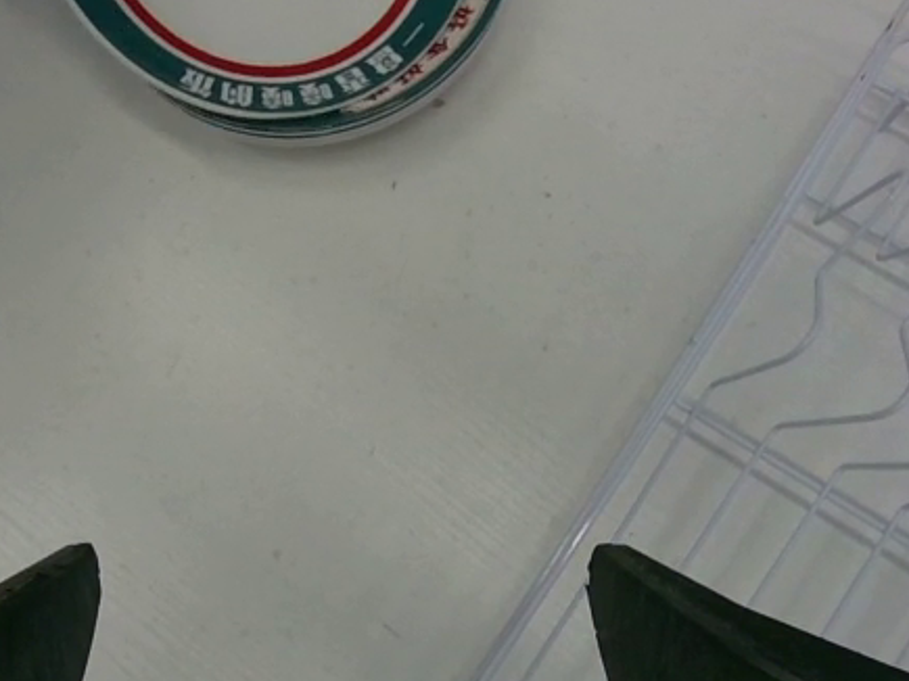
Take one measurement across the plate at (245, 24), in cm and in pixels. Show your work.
Physical span ≈ 16.7 cm
Opposite edges: (88, 25), (444, 25)
Span in pixels = 444 - 88 = 356 px
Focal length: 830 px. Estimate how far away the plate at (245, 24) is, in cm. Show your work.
Distance from the camera = focal length × physical span / span in pixels = 830 × 16.7 / 356 = 38.9 cm
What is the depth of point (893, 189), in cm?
37.2
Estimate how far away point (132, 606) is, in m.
0.38
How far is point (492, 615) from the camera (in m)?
0.36
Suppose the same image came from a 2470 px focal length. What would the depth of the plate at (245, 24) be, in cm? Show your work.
Distance from the camera = focal length × physical span / span in pixels = 2470 × 16.7 / 356 = 115.9 cm
